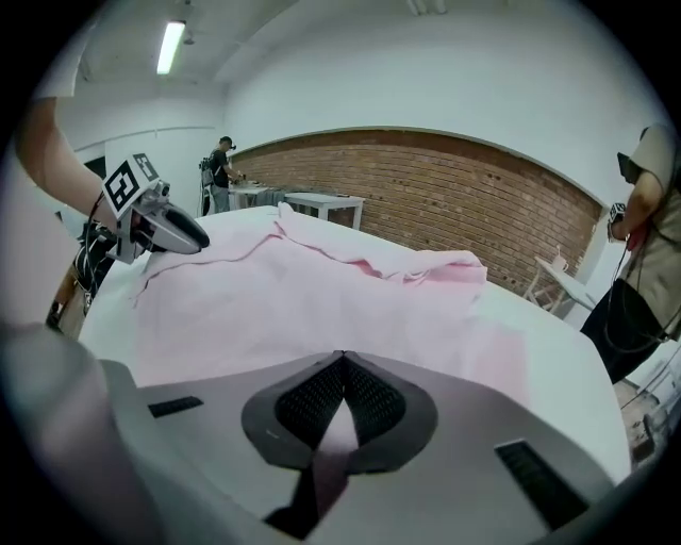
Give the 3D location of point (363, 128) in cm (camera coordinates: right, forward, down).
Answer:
(15.6, 115.1, -133.5)

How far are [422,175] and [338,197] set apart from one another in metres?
0.75

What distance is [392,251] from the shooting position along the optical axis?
32.8 centimetres

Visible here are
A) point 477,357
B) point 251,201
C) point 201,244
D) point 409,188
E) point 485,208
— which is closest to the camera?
point 477,357

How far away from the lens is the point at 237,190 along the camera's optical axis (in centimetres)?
194.0

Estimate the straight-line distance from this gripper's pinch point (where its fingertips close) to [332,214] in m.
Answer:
1.87

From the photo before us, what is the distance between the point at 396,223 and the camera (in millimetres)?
1469

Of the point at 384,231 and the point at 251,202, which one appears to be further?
the point at 251,202

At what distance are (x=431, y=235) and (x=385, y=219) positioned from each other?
18.32 inches

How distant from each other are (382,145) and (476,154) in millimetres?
809

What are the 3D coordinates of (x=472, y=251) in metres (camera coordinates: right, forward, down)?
(1.101, 1.169, -0.199)

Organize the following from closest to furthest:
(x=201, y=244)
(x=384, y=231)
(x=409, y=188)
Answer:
(x=201, y=244) → (x=409, y=188) → (x=384, y=231)

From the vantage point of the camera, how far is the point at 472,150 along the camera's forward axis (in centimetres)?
85.5

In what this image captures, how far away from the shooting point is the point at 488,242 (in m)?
1.06

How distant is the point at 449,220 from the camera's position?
3.922 feet

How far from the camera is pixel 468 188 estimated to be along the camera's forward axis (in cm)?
100.7

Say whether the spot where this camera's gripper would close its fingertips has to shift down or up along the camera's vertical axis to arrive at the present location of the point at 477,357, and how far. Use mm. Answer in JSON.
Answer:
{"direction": "down", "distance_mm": 39}

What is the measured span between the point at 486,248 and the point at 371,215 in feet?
3.66

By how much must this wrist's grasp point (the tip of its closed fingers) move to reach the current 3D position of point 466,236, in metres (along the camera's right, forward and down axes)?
(1.037, 1.054, -0.377)

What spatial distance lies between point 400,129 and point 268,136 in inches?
73.83

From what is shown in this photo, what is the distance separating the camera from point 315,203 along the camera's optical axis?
1112 mm

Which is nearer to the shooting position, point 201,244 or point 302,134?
point 201,244

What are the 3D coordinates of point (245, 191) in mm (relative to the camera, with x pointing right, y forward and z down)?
(-1364, 1806, -1131)

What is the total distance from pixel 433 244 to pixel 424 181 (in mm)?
566

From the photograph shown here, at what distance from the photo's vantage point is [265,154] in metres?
2.01

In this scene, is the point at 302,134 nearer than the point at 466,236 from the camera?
No

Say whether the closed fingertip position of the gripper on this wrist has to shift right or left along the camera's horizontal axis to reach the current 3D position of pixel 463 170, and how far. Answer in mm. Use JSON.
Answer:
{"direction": "right", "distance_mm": 940}
